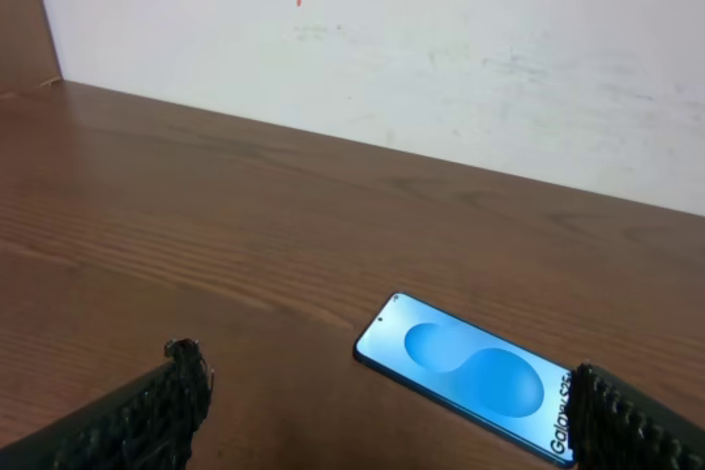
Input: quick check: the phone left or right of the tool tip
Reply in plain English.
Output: The phone is positioned to the gripper's right.
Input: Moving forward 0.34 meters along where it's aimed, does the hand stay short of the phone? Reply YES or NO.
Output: NO
